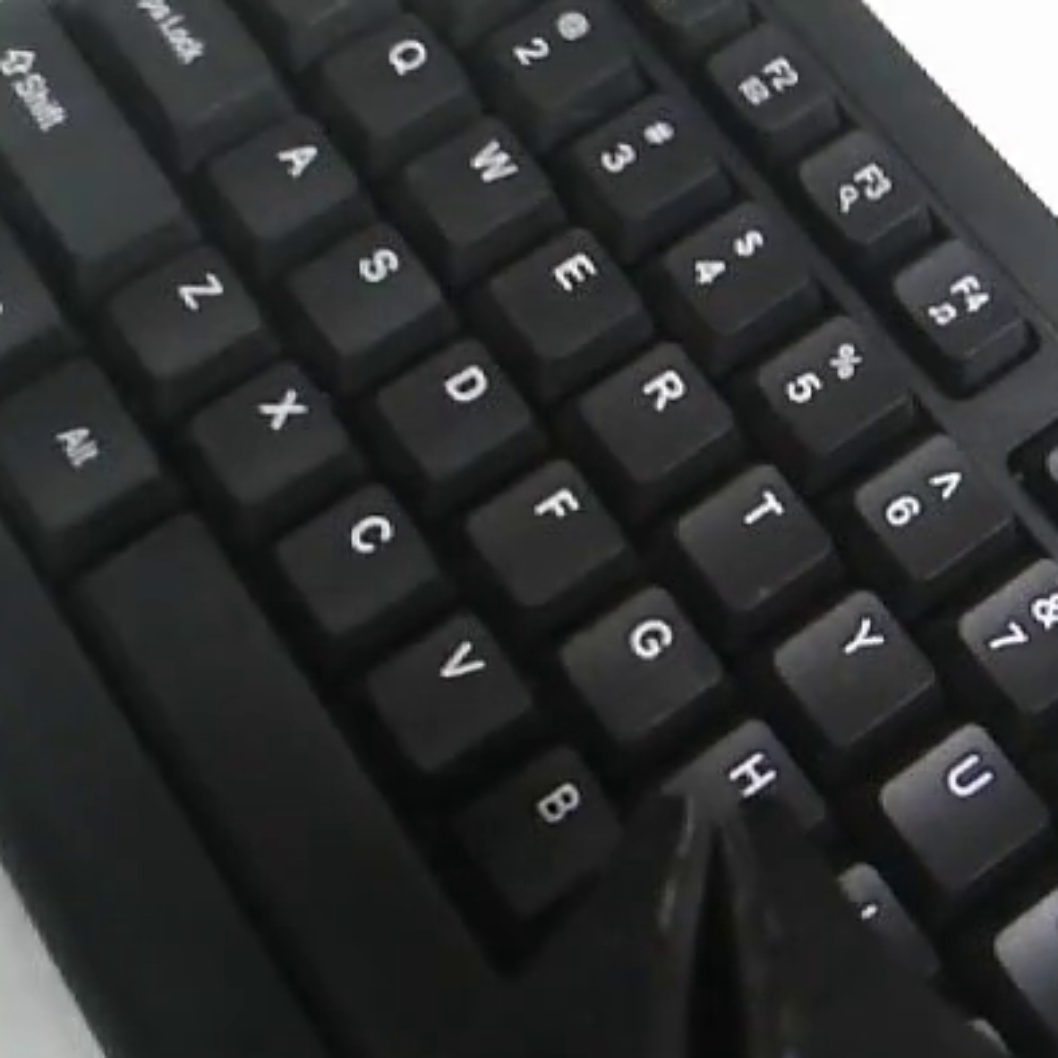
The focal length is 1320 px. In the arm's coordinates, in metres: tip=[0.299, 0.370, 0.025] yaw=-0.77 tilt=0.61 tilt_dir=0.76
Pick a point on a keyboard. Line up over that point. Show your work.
Keyboard: at (422, 430)
Spot straight below the gripper: (700, 963)
Offset right in the image: about -0.033 m
Offset up in the image: about 0.058 m
Image right, in the arm's axes = (cos(yaw), sin(yaw)) = (cos(-0.77), sin(-0.77)) = (0.718, -0.696)
Image up, in the arm's axes = (-sin(yaw), cos(yaw)) = (0.696, 0.718)
Move = offset right * image right + offset up * image up = -0.033 * (0.718, -0.696) + 0.058 * (0.696, 0.718) = (0.017, 0.065) m
Target = tip + move = (0.299, 0.370) + (0.017, 0.065) = (0.316, 0.435) m
Distance to move = sqrt(0.017^2 + 0.065^2) = 0.067 m
Already lined up (within 0.02 m)? 0.067 >= 0.02, so no
